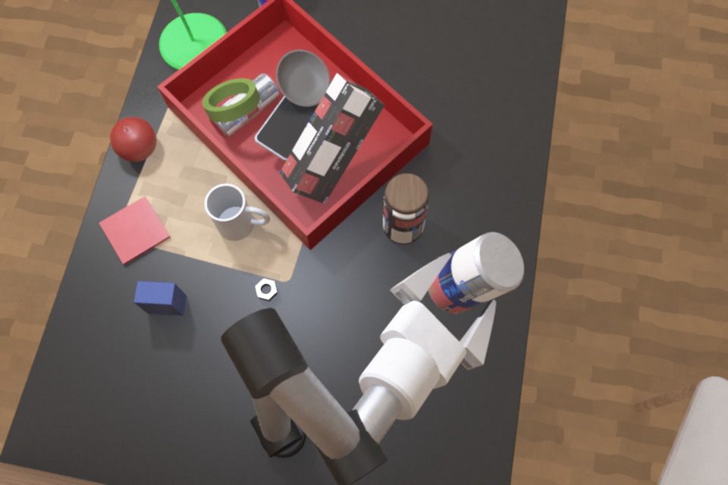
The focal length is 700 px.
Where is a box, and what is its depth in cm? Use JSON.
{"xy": [331, 139], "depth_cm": 115.2}
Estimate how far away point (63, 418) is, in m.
1.146
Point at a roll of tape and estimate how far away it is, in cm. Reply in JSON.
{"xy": [227, 92], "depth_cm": 127.7}
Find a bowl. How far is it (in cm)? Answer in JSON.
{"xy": [302, 77], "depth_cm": 128.5}
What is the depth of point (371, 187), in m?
1.234
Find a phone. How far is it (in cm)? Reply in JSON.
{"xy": [284, 127], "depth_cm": 125.5}
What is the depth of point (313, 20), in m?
1.309
